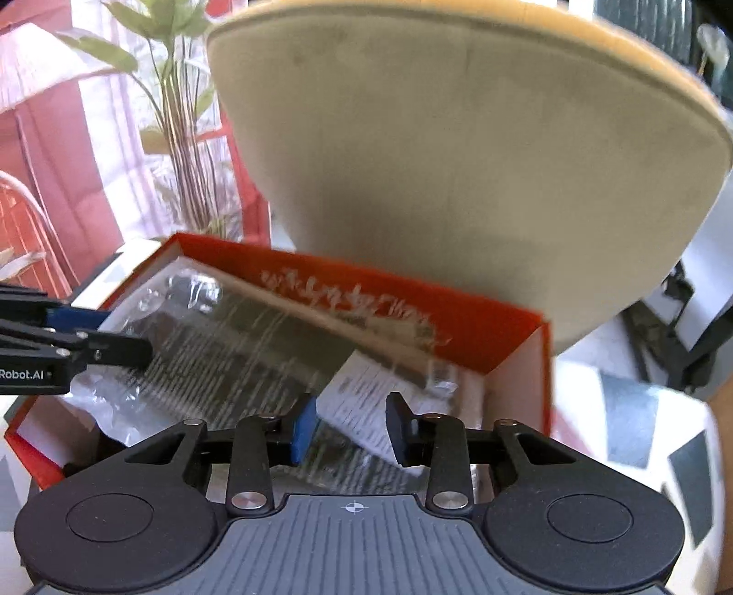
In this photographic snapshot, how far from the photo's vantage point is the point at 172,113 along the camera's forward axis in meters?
0.464

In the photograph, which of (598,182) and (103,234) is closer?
(598,182)

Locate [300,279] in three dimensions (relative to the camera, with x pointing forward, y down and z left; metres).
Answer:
(0.252, -0.031, 0.037)

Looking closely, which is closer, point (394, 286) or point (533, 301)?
point (394, 286)

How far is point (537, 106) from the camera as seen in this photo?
13.3 centimetres

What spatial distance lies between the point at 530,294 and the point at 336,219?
0.185 meters

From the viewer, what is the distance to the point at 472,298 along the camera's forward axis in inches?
8.34

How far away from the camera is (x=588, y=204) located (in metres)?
0.175

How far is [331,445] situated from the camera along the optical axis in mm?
186

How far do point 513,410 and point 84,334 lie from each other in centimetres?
24.7

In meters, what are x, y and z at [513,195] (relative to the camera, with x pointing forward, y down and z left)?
(0.194, -0.081, -0.106)

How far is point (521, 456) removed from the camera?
69 millimetres

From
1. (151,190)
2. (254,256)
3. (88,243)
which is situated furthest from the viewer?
(151,190)

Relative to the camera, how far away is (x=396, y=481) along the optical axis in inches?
7.01

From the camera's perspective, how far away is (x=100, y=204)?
422 millimetres

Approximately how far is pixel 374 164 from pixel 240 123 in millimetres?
127

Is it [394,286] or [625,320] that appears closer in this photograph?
[394,286]

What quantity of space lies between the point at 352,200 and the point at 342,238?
0.053 m

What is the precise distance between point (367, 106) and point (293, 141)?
7.5 centimetres

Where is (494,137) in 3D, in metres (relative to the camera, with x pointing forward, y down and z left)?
(0.163, -0.104, -0.082)

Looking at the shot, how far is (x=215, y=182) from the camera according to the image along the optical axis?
0.631 meters

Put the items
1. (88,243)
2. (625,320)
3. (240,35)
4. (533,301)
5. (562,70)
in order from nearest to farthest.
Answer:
(562,70)
(240,35)
(533,301)
(88,243)
(625,320)
